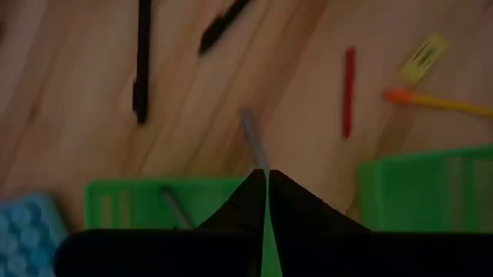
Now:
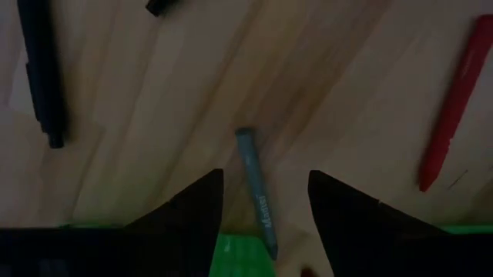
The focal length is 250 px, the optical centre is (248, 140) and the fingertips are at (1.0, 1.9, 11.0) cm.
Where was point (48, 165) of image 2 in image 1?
[132, 137]
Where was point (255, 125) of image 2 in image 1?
[250, 108]
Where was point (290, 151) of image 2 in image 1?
[271, 121]
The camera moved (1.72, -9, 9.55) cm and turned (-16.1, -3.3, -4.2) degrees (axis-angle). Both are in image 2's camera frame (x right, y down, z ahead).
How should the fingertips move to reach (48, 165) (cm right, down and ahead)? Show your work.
Match in image 1: (132, 137)
Lens distortion: small
Corrected for the turn = (132, 137) rotated by (16.1, 3.3, 4.2) degrees = (147, 57)
Parallax in y = 57 - 165 = -108 px
Pixels from centre = 57 - 140 = -83 px
Depth = (focal length * move down - pixels from centre * move ahead) / parallax = (250 * (-9) - (-83) * 9.55) / (-108) = (-2250 - (-792.65)) / (-108) = -1457.35 / (-108) = 13.5 cm
Right of the camera = (x - centre x) * depth / focal length = (48 - 248) * 13.5 / 250 = -10.8 cm
Down from the camera = (y - centre y) * depth / focal length = (165 - 140) * 13.5 / 250 = 1.4 cm
From the fingertips = (right, down, depth) - fingertips = (-10.8, 1.4, 13.5) - (1.0, 1.9, 11.0) = (-11.8, -0.5, 2.5) cm
If I closed now, would that point be between the fingertips? no
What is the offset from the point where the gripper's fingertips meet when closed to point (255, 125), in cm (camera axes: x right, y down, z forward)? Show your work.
Match in image 1: (250, 108)
Lens distortion: small
Corrected for the turn = (250, 108) rotated by (16.1, 3.3, 4.2) degrees = (271, 33)
Parallax in y = 33 - 125 = -92 px
Pixels from centre = 33 - 140 = -107 px
Depth = (focal length * move down - pixels from centre * move ahead) / parallax = (250 * (-9) - (-107) * 9.55) / (-92) = (-2250 - (-1021.85)) / (-92) = -1228.15 / (-92) = 13.3 cm
Right of the camera = (x - centre x) * depth / focal length = (255 - 248) * 13.3 / 250 = 0.4 cm
Down from the camera = (y - centre y) * depth / focal length = (125 - 140) * 13.3 / 250 = -0.8 cm
From the fingertips = (right, down, depth) - fingertips = (0.4, -0.8, 13.3) - (1.0, 1.9, 11.0) = (-0.6, -2.7, 2.3) cm
If I closed now, would that point be between the fingertips? no
